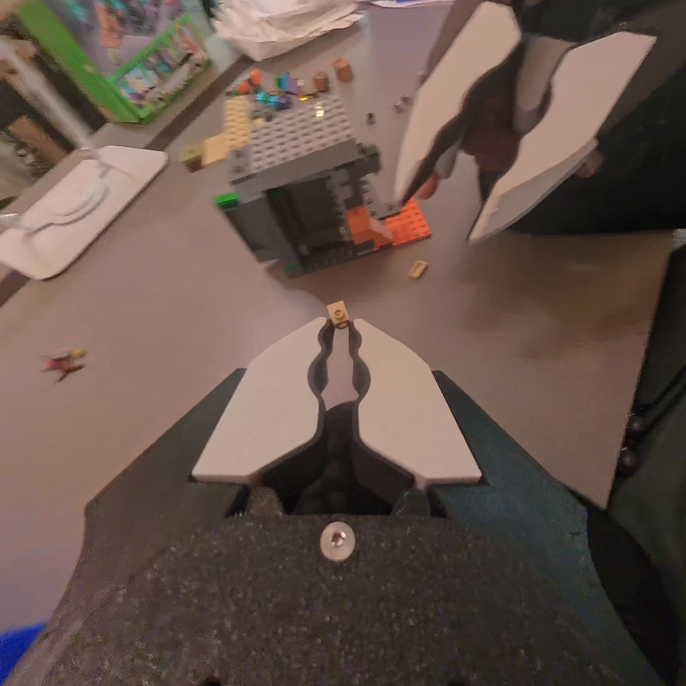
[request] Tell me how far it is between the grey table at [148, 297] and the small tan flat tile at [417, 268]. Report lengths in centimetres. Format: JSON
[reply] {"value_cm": 25.9}
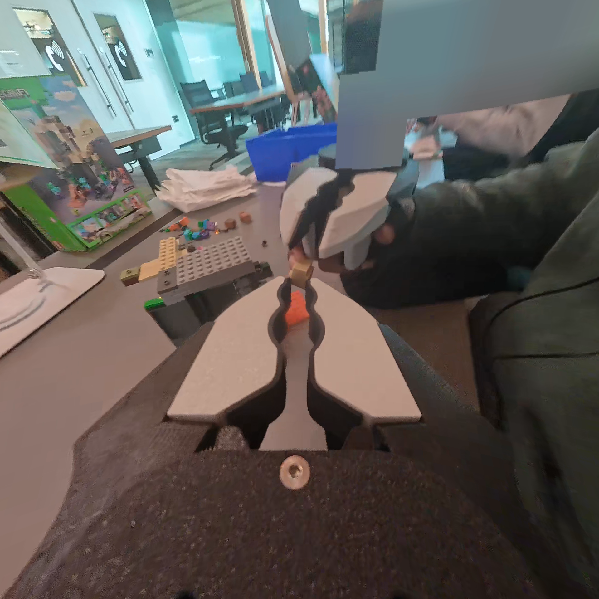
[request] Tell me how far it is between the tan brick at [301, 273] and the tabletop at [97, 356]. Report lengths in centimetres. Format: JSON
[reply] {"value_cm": 29.3}
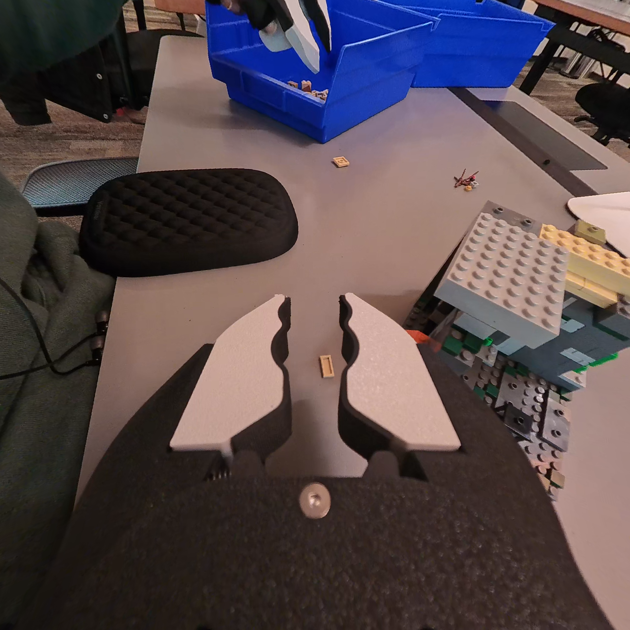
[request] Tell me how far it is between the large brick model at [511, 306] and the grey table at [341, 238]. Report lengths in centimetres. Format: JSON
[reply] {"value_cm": 18.3}
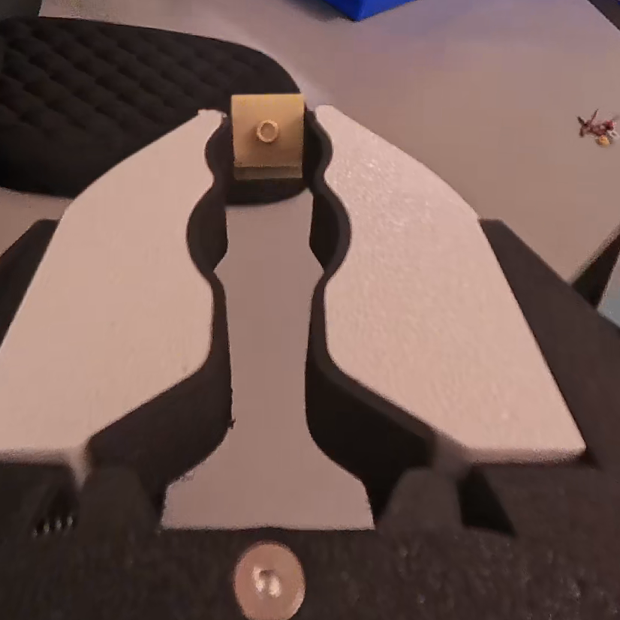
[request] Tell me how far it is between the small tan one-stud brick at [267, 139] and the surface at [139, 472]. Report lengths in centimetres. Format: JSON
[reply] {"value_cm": 7.5}
